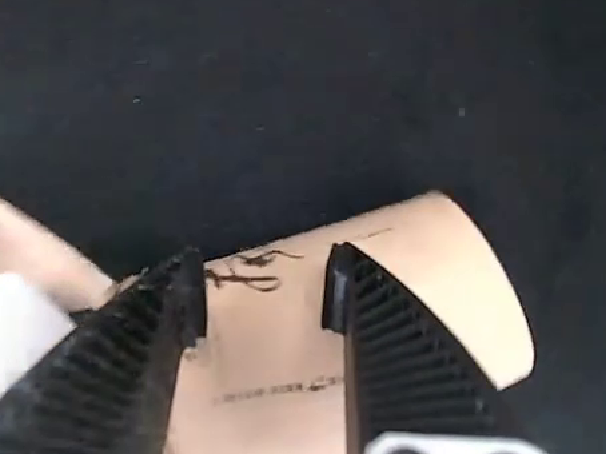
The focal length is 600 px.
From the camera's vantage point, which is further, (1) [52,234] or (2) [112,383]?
(1) [52,234]

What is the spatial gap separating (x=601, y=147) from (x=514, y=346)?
62mm

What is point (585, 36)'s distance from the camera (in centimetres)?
16.1

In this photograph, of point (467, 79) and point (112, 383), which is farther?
point (467, 79)

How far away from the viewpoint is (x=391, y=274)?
126 millimetres

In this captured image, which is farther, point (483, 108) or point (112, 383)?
point (483, 108)

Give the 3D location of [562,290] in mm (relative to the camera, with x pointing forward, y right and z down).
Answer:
(200, 81, 20)

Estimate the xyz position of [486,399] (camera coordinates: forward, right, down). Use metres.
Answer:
(0.093, 0.027, 0.025)

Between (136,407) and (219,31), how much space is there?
0.316 ft

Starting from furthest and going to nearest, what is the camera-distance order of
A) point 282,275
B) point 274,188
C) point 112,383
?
point 274,188 > point 282,275 > point 112,383

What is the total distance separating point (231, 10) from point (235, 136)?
1.32 inches

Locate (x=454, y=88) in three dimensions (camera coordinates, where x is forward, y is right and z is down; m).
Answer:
(0.164, 0.040, -0.037)

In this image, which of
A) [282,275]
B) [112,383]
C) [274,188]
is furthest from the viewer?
[274,188]

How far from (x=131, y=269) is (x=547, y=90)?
128 millimetres

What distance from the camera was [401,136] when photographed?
16.9 centimetres

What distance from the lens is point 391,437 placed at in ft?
0.274

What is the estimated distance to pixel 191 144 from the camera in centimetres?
16.4

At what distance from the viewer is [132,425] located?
0.089 m

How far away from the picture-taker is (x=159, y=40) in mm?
150

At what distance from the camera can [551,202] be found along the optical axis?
7.25 inches

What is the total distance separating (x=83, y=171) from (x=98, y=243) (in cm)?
2.3

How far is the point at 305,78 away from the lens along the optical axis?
0.519ft

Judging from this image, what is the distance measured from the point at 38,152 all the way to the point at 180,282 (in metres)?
0.068
